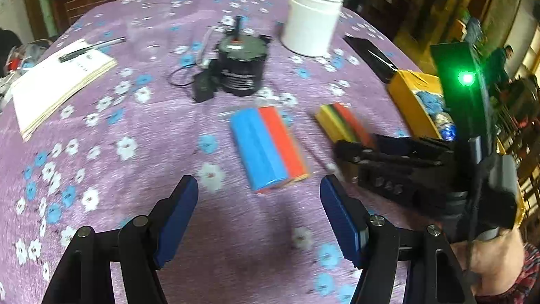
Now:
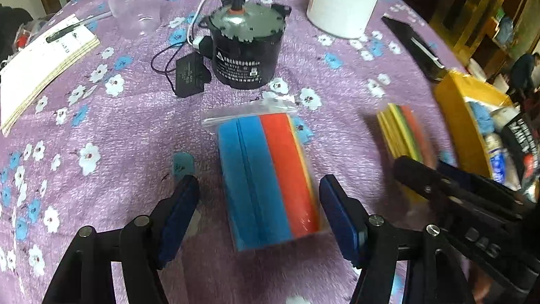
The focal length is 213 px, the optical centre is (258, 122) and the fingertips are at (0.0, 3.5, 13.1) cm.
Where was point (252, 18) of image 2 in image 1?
[246, 45]
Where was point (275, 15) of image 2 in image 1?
[261, 42]
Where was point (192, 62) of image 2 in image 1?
[205, 77]
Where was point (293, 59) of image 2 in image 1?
[274, 74]
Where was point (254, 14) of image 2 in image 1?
[247, 42]
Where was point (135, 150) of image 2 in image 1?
[168, 139]
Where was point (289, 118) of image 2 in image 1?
[277, 110]
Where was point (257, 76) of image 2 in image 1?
[252, 85]
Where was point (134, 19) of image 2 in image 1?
[144, 46]
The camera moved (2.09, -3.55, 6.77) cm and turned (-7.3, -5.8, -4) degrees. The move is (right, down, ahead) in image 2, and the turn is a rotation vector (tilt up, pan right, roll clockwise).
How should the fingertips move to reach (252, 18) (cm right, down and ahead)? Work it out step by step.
Same point in image 1: (246, 45)
Lens distortion: small
With the camera's turn undone = (246, 45) rotated by (7.3, 5.8, 4) degrees = (274, 13)
Parallax in x = 274 - 252 = 22 px
Pixels from centre = 274 - 258 = 16 px
Depth = (focal length * move right - pixels from centre * move ahead) / parallax = (213 * 2.09 - 16 * 6.77) / 22 = (445.17 - 108.32) / 22 = 336.85 / 22 = 15.3 cm
Right of the camera ~ -0.5 cm
Down from the camera ~ -8.1 cm
Offset = (right, down, depth) - fingertips = (-0.5, -8.1, 15.3) - (0.0, 3.5, 13.1) = (-0.5, -11.6, 2.2) cm
Between the fingers? no
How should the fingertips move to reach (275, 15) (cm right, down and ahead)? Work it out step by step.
Same point in image 1: (261, 42)
Lens distortion: small
With the camera's turn undone = (261, 42) rotated by (7.3, 5.8, 4) degrees = (290, 10)
Parallax in x = 290 - 275 = 15 px
Pixels from centre = 290 - 258 = 32 px
Depth = (focal length * move right - pixels from centre * move ahead) / parallax = (213 * 2.09 - 32 * 6.77) / 15 = (445.17 - 216.64) / 15 = 228.53 / 15 = 15.2 cm
Right of the camera ~ 1.3 cm
Down from the camera ~ -8.4 cm
Offset = (right, down, depth) - fingertips = (1.3, -8.4, 15.2) - (0.0, 3.5, 13.1) = (1.3, -11.9, 2.1) cm
Between the fingers? no
